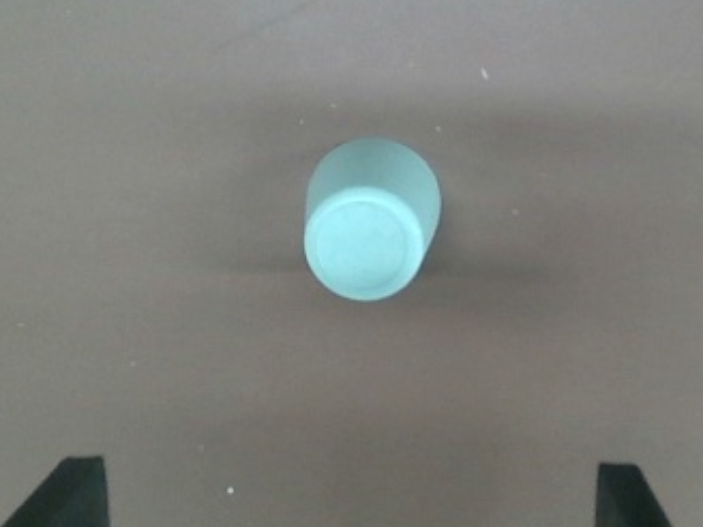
The gap from the gripper tips to the light blue cup located at (374, 204) is around 22.7 cm.
